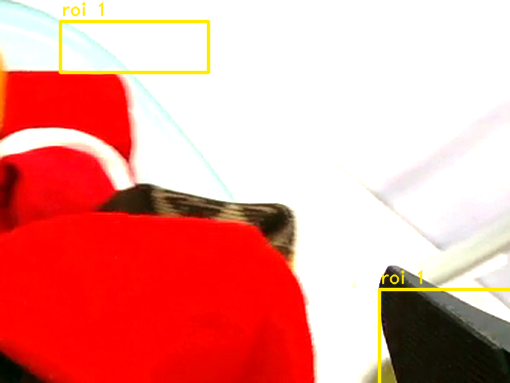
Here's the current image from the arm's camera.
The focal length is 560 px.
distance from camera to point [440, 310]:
114 mm
